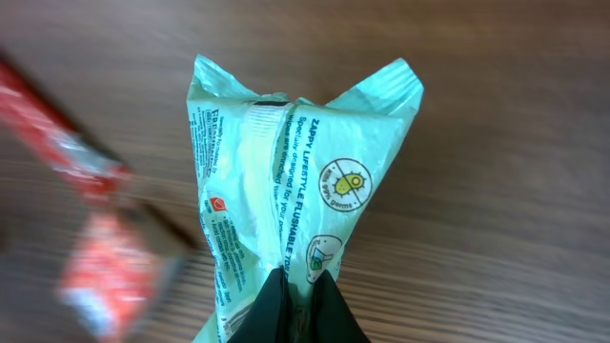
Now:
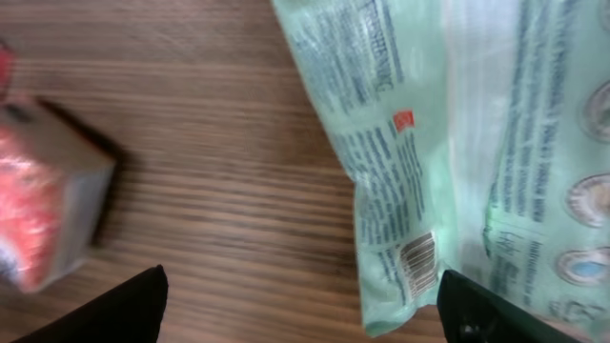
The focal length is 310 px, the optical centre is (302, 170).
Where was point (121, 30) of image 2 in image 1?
hidden
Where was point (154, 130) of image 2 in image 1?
hidden
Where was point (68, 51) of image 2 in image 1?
[170, 174]
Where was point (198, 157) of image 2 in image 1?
hidden
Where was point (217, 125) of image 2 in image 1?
hidden
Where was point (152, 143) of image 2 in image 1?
hidden
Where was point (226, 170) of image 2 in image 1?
hidden
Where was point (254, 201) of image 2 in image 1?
hidden
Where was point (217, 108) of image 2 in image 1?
hidden
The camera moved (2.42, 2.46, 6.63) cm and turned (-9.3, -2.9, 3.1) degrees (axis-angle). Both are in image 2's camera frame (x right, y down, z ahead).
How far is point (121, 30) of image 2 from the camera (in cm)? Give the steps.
Match in image 1: hidden, so can't triangulate
Depth by eye ≈ 11.6 cm
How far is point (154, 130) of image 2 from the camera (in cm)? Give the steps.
Match in image 1: hidden, so can't triangulate
Depth by eye ≈ 12.9 cm
